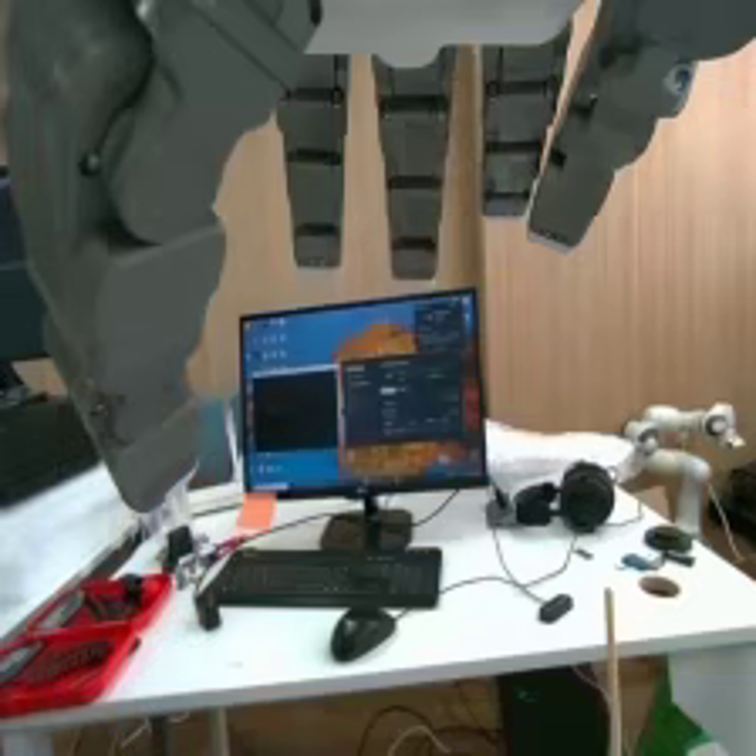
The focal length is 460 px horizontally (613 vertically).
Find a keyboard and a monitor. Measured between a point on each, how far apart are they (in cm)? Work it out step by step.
Keyboard: at (410, 578), depth ≈ 83.1 cm
Monitor: at (359, 399), depth ≈ 102.7 cm
Offset in the image plane ≈ 25.6 cm
Depth offset = 102.7 - 83.1 = 19.6 cm
Distance = sqrt(offset in the image plane^2 + depth offset^2) = sqrt(25.6^2 + 19.6^2) = 32.2 cm
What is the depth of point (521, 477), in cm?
107.2
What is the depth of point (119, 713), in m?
0.648
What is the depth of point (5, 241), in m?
1.003
